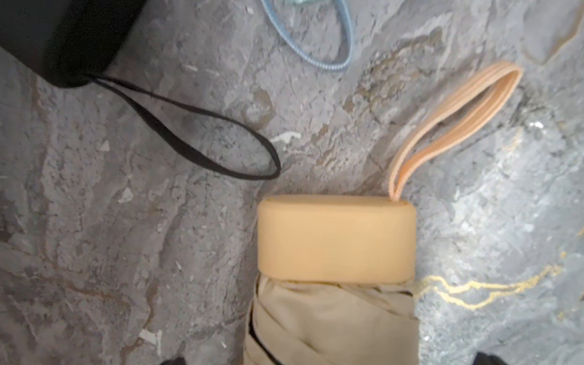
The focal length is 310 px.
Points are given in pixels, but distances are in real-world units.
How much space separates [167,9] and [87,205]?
77 millimetres

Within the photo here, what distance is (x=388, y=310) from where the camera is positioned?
0.298ft

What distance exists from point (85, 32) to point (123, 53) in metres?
0.026

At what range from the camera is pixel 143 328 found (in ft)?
0.458

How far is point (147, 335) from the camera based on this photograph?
140 millimetres

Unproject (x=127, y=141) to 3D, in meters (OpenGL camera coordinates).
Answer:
(-0.061, 0.014, -0.128)

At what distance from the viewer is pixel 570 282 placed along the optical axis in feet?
0.349

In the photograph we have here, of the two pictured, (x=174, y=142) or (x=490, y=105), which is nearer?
(x=490, y=105)

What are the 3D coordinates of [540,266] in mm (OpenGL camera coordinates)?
(94, -30, -107)

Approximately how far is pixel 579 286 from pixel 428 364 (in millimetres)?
64

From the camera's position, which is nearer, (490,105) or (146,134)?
(490,105)

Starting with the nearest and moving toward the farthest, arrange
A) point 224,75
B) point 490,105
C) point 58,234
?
point 490,105
point 224,75
point 58,234

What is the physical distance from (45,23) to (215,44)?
45 mm

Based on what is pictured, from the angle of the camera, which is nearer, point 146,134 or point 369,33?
point 369,33

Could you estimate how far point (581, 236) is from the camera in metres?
0.103

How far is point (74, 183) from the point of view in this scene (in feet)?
0.442

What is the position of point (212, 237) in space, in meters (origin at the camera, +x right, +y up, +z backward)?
(-0.030, -0.021, -0.128)

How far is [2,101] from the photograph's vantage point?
134mm

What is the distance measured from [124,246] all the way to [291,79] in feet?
0.300

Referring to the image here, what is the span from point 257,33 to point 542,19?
96 mm

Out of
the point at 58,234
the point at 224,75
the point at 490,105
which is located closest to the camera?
the point at 490,105

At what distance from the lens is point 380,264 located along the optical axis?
0.303 feet

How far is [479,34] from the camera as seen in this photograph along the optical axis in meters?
0.100
